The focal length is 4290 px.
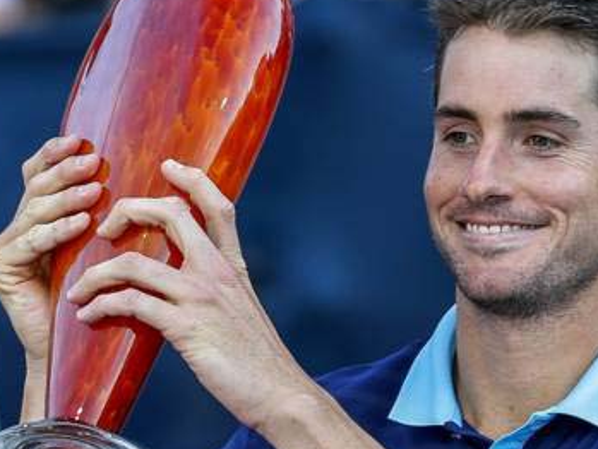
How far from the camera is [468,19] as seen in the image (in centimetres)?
486

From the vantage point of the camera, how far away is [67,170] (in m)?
4.42

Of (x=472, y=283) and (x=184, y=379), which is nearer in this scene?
(x=472, y=283)

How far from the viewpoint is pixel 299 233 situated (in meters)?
11.2

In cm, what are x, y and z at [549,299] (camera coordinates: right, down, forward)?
(29, 9, 489)

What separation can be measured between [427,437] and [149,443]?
20.9 ft

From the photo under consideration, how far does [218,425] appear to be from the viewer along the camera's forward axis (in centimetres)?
1127

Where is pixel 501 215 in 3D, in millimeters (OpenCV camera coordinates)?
(223, -10, 4739)

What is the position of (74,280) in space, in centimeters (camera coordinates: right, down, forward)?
(-23, 6, 436)

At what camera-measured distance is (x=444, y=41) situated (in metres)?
5.01

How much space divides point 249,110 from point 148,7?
0.18 metres

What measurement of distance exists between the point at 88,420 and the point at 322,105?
22.7 feet

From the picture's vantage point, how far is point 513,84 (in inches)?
185

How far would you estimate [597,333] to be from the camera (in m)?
5.03

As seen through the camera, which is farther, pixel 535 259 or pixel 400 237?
pixel 400 237

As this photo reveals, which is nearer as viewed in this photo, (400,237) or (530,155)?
(530,155)

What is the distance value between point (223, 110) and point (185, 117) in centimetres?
5

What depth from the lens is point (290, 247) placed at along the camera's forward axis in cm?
1124

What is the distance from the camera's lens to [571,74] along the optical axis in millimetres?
4753

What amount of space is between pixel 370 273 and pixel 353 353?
22 centimetres

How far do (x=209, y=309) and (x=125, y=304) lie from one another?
0.08 meters
